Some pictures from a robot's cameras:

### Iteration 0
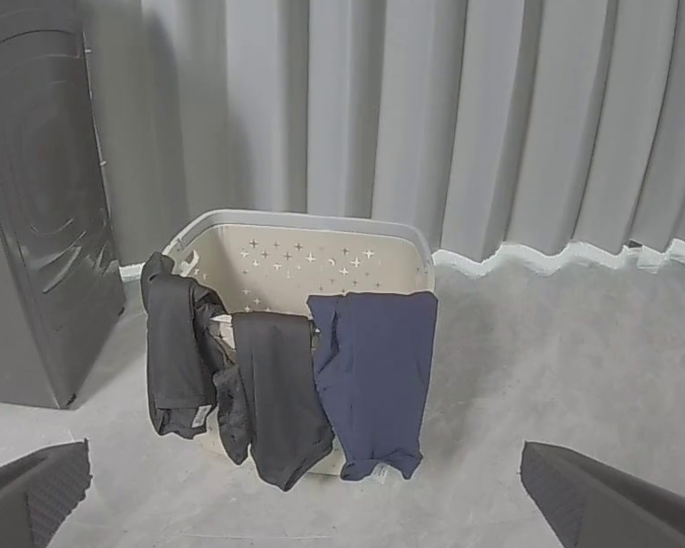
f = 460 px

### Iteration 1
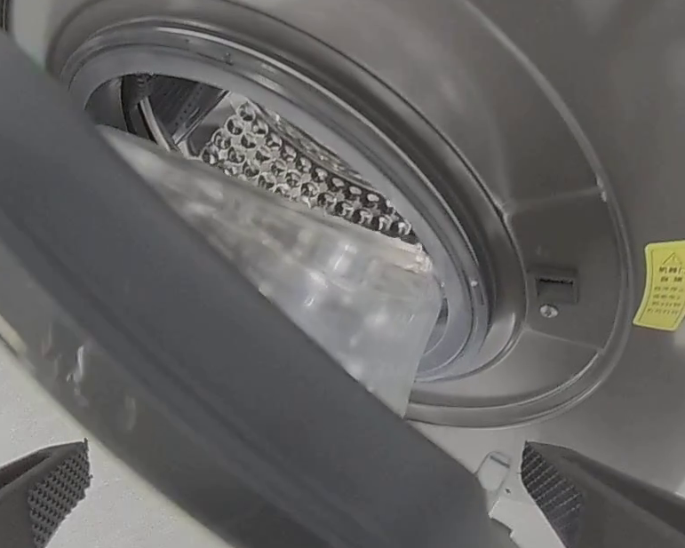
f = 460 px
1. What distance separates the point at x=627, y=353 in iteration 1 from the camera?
18.9 centimeters
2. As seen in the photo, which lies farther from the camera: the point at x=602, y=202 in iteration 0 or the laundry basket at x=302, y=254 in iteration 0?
The point at x=602, y=202 in iteration 0
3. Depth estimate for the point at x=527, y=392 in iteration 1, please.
26.6 centimeters
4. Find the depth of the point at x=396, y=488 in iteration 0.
71.7 centimeters
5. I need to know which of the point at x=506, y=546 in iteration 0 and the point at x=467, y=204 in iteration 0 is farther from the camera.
The point at x=467, y=204 in iteration 0
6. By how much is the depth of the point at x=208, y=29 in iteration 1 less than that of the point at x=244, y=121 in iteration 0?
94.6 centimeters
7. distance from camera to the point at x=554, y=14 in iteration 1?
9.5 centimeters
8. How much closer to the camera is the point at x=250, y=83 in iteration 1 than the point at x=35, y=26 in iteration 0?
42.2 centimeters
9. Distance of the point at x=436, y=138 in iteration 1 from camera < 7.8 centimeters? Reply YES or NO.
NO
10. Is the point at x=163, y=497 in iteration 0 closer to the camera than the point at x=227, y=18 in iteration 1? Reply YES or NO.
NO
